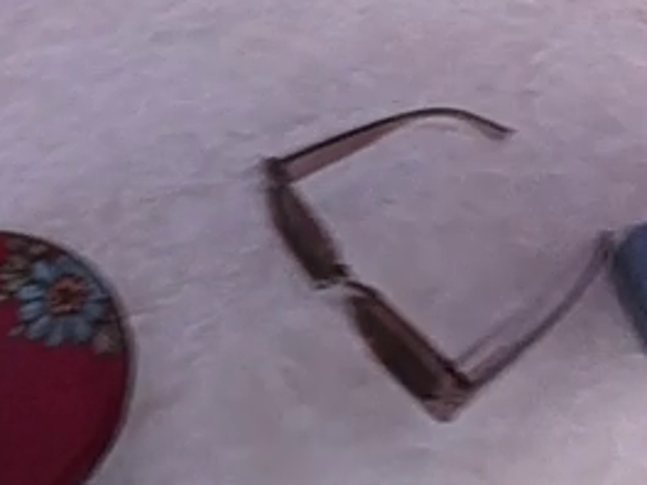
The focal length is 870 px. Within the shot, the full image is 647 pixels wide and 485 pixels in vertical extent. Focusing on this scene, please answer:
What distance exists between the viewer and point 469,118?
0.487m

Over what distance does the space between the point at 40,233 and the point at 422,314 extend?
0.195 m

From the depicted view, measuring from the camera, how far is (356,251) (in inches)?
16.77

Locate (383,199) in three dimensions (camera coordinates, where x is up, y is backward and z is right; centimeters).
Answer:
(2.2, -44.7, 3.1)

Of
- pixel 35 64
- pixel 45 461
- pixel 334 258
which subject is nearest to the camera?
pixel 45 461

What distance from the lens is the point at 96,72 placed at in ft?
1.632

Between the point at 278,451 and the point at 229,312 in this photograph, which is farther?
the point at 229,312

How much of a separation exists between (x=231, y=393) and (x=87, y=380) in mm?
64

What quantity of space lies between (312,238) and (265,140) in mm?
89

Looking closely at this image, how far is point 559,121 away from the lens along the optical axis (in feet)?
1.619

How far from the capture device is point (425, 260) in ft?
1.391

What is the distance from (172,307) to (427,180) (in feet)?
0.497

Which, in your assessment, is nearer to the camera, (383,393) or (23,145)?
(383,393)

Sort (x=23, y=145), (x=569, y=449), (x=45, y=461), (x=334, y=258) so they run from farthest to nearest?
(x=23, y=145)
(x=334, y=258)
(x=569, y=449)
(x=45, y=461)

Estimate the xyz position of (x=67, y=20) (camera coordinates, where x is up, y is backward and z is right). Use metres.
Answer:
(0.143, -0.527, -0.163)

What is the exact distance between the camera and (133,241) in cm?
42.3

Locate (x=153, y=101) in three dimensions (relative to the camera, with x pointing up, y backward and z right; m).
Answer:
(0.081, -0.483, -0.096)

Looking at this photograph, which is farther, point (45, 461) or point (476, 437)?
point (476, 437)

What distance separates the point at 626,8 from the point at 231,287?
13.99 inches

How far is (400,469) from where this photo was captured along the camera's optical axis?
0.357 m

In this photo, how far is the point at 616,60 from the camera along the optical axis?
0.533m

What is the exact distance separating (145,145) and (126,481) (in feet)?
0.627

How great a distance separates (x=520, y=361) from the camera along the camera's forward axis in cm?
39.2
